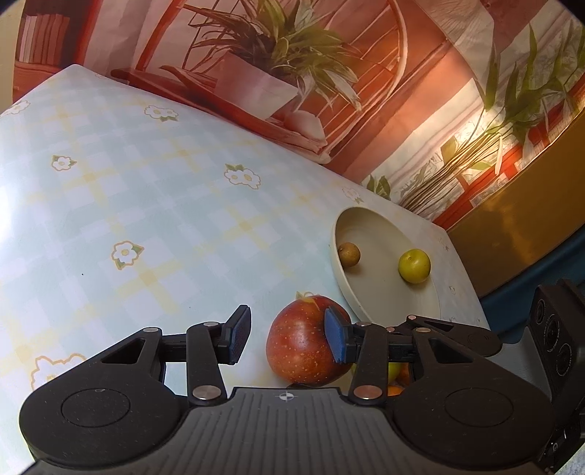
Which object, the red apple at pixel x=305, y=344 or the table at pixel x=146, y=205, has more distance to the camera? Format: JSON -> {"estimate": "table"}
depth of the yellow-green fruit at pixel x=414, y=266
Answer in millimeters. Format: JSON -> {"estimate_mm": 332}
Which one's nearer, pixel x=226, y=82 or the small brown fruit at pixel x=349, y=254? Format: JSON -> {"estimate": "small brown fruit at pixel x=349, y=254"}
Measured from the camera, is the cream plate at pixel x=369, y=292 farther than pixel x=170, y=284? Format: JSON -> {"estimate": true}
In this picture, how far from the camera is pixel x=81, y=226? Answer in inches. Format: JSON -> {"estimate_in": 6.3}
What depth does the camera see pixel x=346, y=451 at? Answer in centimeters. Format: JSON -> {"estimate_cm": 4.1}
